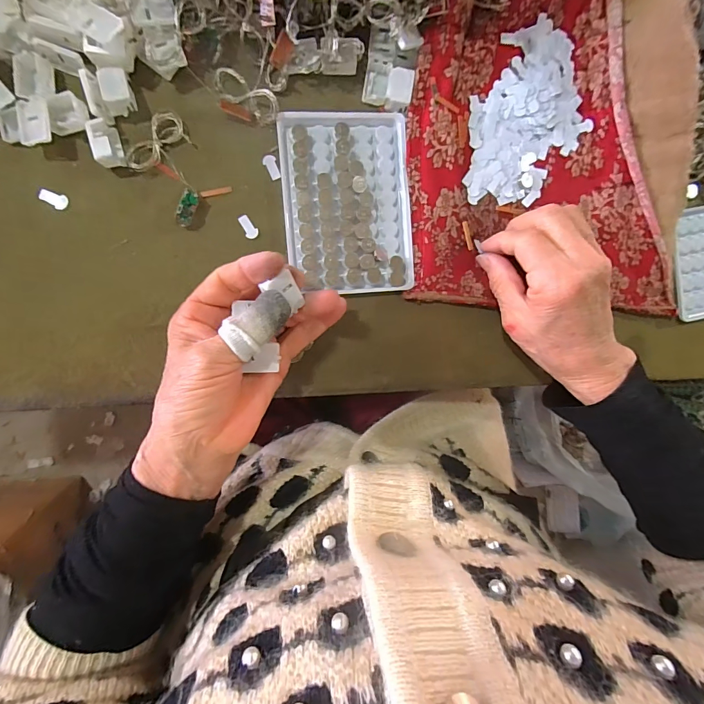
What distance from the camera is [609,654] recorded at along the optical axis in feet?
0.510

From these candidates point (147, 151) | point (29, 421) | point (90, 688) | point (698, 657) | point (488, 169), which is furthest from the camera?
point (29, 421)

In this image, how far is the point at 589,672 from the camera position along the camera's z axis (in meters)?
0.146

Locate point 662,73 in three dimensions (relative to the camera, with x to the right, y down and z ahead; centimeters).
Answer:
(21.4, -19.2, 26.1)

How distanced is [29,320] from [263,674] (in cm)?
26.0

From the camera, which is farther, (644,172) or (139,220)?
(644,172)

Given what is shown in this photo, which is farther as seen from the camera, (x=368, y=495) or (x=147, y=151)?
(x=147, y=151)

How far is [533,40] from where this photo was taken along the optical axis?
281 millimetres

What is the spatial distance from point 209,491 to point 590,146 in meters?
0.377

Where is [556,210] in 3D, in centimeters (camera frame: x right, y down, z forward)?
(13.7, -9.5, 25.3)

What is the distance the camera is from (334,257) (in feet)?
0.926

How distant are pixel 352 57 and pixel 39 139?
0.706 feet

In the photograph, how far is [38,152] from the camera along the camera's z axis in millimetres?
253

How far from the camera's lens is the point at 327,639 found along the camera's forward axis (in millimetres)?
160

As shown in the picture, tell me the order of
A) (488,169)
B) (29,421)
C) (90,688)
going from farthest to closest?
(29,421) > (488,169) > (90,688)

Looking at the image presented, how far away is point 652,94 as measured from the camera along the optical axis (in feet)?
0.888

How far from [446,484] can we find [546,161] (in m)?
0.256

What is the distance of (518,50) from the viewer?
28.1 centimetres

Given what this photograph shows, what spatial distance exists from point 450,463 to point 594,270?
0.626ft

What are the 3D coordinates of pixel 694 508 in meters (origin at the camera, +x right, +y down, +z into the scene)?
(0.237, 0.108, 0.262)

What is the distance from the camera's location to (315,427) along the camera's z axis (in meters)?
0.349

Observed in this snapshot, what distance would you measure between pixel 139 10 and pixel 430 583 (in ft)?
1.198

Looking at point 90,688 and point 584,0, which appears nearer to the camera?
point 90,688
